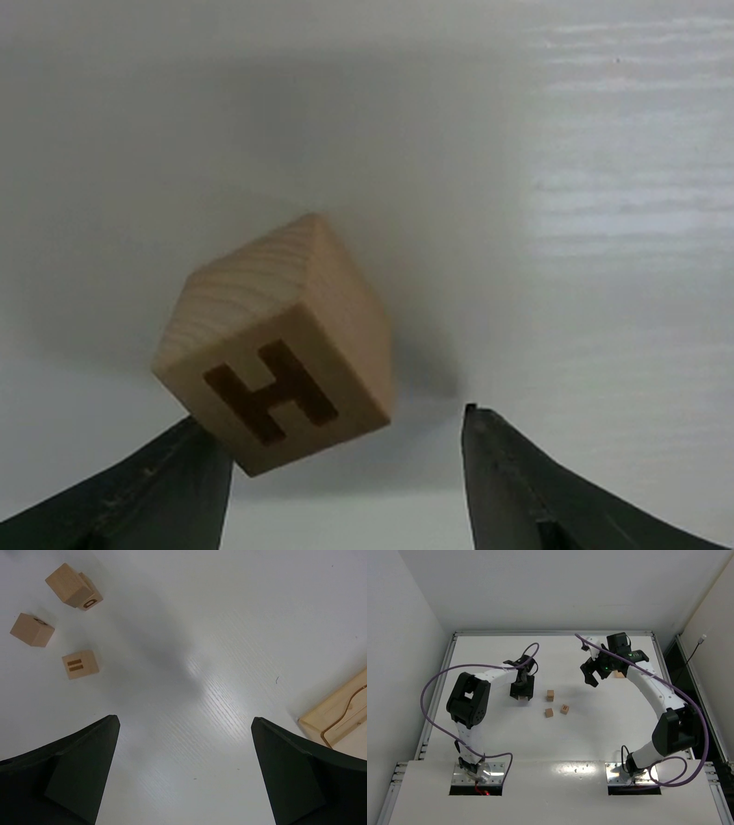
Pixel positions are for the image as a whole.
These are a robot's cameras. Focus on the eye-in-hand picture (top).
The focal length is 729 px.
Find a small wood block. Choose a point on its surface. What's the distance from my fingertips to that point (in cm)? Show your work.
Where the fingertips would meet: pixel (342, 421), depth ~ 14.9 cm
Small wood block: pixel (277, 348), depth ~ 11.5 cm
Forward = object depth - fingertip depth = 11.5 - 14.9 = -3.4 cm
Right of the fingertips ~ -0.9 cm
Down from the fingertips ~ -1.6 cm
Total distance = sqrt(forward**2 + right**2 + down**2) = sqrt((-3.4)**2 + (-0.9)**2 + (-1.6)**2) = 3.9 cm
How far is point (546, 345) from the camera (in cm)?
14.8
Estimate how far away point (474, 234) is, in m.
0.134
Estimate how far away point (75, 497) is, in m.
0.094
